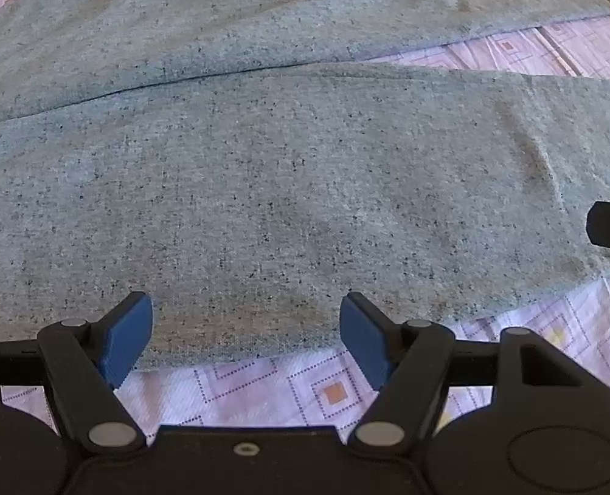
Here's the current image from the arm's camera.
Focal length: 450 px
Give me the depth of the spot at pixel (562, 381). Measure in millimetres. 79 mm
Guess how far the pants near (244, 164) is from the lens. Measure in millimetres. 257 mm
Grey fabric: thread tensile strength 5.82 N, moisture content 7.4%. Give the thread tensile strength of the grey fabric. 5.82 N
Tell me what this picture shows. A black gripper with blue finger pads is positioned over a speckled grey piece of fabric spread on a patterned cloth.
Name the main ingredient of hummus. Chickpeas
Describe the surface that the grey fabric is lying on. It is lying on a pale pink cloth printed with a pattern of squares.
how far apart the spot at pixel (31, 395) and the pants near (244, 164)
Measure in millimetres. 173 mm
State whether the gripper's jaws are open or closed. The gripper's jaws are open, with a wide gap between them.
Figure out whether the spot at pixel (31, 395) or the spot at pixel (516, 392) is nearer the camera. the spot at pixel (516, 392)
